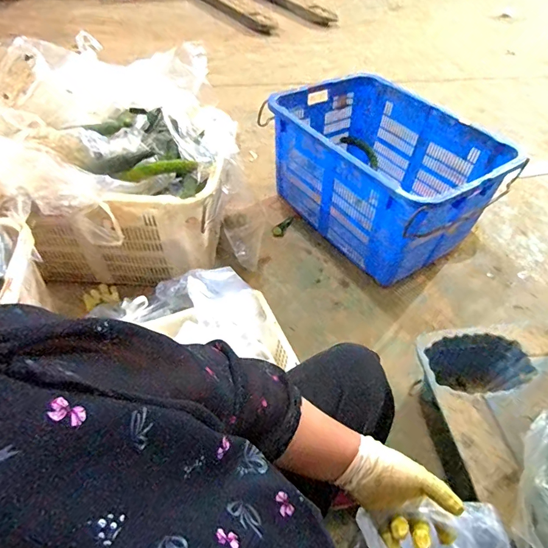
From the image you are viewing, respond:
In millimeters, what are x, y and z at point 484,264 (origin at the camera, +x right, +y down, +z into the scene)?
(699, -31, 1323)

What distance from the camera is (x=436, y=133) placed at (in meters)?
1.330

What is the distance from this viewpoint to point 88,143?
37.65 inches

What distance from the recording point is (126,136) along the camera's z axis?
1.004 metres

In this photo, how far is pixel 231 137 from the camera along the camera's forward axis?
1.136m

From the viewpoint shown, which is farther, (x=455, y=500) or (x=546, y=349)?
(x=546, y=349)

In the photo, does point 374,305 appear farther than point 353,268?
No

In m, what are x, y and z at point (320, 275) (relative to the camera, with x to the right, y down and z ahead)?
(0.146, 0.005, 1.244)

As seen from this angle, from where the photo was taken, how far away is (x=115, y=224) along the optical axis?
3.010 feet

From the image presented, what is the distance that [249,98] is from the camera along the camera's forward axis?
208.1cm

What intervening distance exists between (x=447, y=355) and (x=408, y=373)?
0.114 meters

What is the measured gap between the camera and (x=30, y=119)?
1.016 metres

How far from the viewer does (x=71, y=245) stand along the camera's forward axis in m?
1.020

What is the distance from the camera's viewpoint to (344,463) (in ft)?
1.430

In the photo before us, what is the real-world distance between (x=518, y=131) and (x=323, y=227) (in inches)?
50.90

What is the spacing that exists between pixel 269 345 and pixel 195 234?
1.112 ft

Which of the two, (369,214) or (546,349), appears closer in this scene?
(546,349)

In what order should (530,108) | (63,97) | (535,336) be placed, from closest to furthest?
(535,336), (63,97), (530,108)

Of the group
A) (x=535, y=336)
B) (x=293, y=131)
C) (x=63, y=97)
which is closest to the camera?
(x=535, y=336)

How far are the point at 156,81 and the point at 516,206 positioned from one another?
4.572 ft

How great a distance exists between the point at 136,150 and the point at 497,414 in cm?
102.4

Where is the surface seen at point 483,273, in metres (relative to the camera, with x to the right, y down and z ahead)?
(0.684, -0.001, 1.297)

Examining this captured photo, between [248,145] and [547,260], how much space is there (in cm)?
122.4
